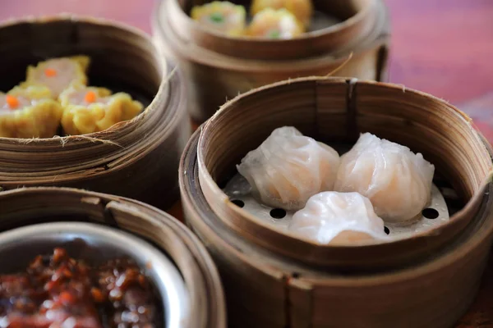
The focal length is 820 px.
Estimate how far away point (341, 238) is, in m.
0.334
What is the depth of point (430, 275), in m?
0.313
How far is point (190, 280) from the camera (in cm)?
30.9
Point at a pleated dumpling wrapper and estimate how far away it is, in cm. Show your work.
Location: (289, 169)
Edge pixels: (241, 175), (338, 162)
Size in pixels = √((338 - 241)² + (175 - 162)²) = 98 px
Physical size ≈ 4.5 cm
Distance from the camera = focal length × physical size / size in pixels = 820 × 4.5 / 98 = 37.7 cm
